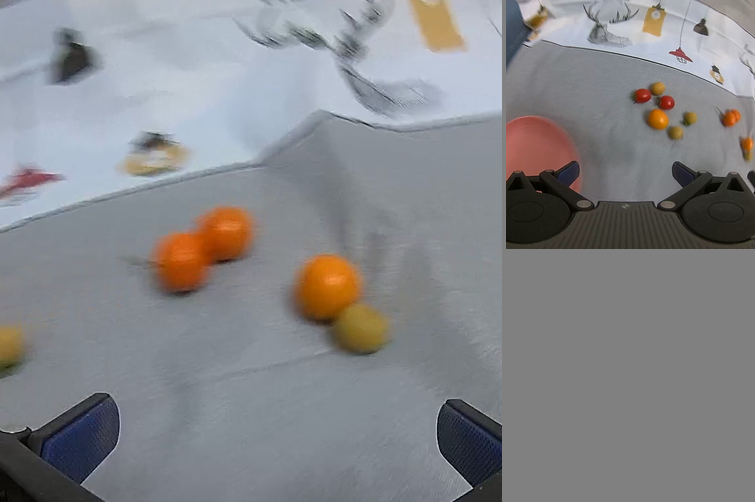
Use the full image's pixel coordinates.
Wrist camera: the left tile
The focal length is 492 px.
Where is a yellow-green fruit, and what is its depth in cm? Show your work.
Location: (361, 328)
Edges: (341, 312), (380, 349)
Size in pixels = √((380 − 341)² + (349 − 312)²) = 54 px
Real size ≈ 3.1 cm
Distance from the camera = focal length × real size / size in pixels = 492 × 3.1 / 54 = 28.2 cm
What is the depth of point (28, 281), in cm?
33.9
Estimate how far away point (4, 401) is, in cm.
26.5
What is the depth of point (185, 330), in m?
0.30
